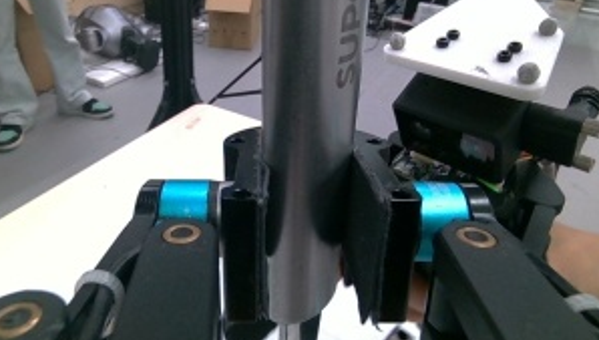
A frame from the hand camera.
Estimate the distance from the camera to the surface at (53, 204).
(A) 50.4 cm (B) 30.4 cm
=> (A) 50.4 cm
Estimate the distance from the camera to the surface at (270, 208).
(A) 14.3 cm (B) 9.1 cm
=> (B) 9.1 cm
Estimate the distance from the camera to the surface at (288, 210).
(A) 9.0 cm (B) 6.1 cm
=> (A) 9.0 cm
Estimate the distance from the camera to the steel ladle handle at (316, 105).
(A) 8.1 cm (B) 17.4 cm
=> (A) 8.1 cm
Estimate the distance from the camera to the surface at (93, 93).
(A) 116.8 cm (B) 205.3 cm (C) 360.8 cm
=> (B) 205.3 cm
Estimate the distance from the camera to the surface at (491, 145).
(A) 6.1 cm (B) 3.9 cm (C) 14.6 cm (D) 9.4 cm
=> (C) 14.6 cm
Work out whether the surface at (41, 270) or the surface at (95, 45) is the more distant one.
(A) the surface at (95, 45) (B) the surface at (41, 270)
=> (A) the surface at (95, 45)
